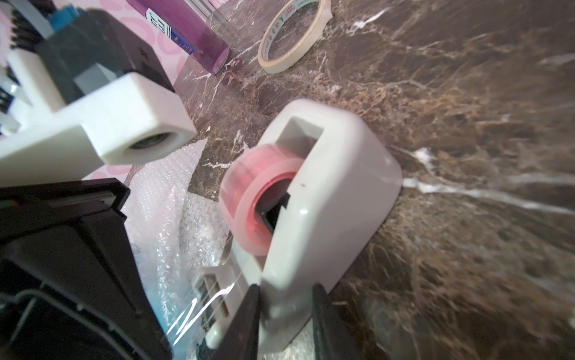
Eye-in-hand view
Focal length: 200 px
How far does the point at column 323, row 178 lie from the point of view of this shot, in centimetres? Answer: 7.0 cm
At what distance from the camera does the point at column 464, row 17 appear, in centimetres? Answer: 10.8 cm
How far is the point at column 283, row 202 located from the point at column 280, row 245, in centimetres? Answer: 1.5 cm
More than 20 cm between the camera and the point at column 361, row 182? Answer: no
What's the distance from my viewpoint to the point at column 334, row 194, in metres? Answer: 0.071 m
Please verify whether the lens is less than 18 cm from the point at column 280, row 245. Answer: yes
